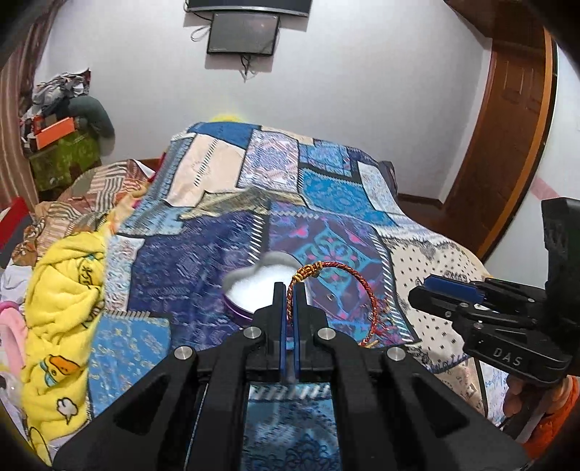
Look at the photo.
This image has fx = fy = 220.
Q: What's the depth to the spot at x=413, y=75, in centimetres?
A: 114.2 cm.
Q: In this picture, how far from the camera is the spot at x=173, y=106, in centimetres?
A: 110.6 cm.
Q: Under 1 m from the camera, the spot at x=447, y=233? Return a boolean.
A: False
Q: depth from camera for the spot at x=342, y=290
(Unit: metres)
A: 0.280 m.
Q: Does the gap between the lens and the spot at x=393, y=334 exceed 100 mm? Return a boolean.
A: True
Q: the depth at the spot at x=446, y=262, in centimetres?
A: 34.3 cm.
